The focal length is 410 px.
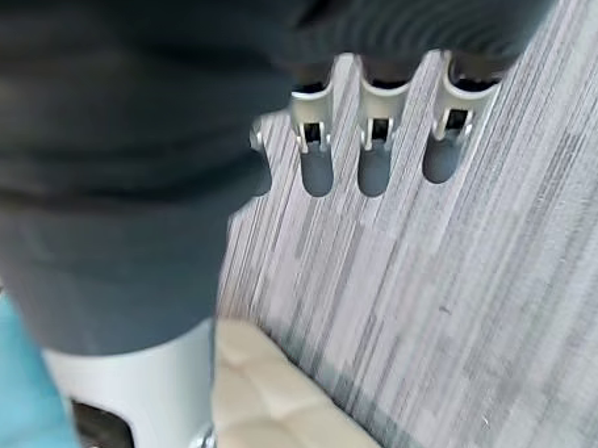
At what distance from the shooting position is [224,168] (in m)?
0.053

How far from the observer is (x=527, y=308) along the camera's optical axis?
0.625 meters

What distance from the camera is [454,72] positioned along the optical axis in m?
0.114

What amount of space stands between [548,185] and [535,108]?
0.453 ft

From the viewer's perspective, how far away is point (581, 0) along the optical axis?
0.684m

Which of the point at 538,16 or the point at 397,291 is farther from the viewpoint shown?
the point at 397,291

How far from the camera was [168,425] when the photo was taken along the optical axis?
0.210 ft

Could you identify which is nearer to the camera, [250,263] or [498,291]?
[498,291]

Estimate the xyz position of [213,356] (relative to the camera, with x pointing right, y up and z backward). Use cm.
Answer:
(-1.5, -2.3, -7.0)

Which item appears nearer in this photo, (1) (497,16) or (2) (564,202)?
(1) (497,16)

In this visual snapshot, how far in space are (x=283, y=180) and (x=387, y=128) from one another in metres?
1.048

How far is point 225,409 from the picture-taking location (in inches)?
29.06

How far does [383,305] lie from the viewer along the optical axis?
83.3cm

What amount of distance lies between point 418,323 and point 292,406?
30.5cm

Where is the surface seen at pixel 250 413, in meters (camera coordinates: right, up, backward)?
(-0.092, -0.358, -0.746)

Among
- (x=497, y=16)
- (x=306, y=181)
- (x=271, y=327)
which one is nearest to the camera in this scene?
(x=497, y=16)

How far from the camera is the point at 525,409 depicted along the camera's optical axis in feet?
1.946

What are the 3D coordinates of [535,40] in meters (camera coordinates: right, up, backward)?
(0.389, 0.299, -0.726)

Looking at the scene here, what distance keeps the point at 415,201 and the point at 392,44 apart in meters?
0.799

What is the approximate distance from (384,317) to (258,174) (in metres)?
0.810

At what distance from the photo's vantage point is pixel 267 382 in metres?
0.871

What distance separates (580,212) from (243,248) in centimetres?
90.1

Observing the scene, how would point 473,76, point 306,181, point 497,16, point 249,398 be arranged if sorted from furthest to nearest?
point 249,398, point 306,181, point 473,76, point 497,16
